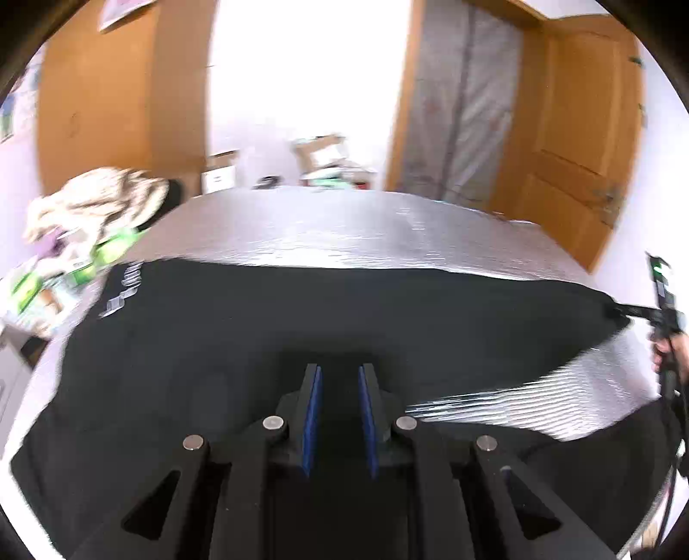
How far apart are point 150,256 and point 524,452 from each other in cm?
48.3

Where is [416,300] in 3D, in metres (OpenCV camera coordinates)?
(0.075, -0.001, 0.259)

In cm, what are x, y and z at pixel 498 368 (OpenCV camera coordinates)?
(14.3, 6.0, 20.6)

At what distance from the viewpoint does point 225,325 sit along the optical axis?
0.671 ft

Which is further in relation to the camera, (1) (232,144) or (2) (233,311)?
(1) (232,144)

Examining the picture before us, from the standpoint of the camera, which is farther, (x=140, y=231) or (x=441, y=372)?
(x=140, y=231)

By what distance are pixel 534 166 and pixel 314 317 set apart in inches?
61.30

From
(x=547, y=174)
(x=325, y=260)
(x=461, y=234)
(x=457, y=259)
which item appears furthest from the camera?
(x=547, y=174)

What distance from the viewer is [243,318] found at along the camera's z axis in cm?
21.4

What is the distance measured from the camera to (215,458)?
0.061 m

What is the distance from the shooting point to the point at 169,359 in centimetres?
16.9

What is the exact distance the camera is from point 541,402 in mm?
185

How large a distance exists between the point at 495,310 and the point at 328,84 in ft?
4.218

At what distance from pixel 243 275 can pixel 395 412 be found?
0.713 ft

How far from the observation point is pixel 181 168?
90.3 centimetres

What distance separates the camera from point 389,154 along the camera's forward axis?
119.6 centimetres

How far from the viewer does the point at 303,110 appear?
1043mm

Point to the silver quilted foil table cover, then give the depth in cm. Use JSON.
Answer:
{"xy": [344, 224], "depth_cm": 40.2}

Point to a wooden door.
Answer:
(577, 142)
